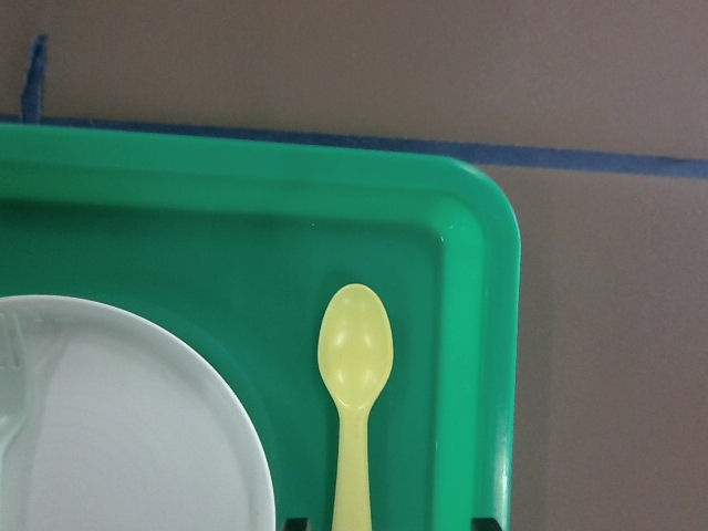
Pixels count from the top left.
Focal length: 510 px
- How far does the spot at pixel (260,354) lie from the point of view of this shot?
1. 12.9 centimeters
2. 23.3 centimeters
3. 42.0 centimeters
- 2. 23.3 centimeters
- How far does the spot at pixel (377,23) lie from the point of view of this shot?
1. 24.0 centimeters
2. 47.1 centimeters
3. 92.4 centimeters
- 1. 24.0 centimeters
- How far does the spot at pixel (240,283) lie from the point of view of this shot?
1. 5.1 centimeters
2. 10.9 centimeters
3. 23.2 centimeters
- 3. 23.2 centimeters
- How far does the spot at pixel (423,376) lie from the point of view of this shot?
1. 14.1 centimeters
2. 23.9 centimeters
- 2. 23.9 centimeters
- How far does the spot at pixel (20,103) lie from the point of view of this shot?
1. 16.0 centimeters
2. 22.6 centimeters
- 2. 22.6 centimeters
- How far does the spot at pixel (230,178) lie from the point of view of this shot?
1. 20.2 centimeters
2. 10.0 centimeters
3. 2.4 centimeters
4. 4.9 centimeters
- 1. 20.2 centimeters
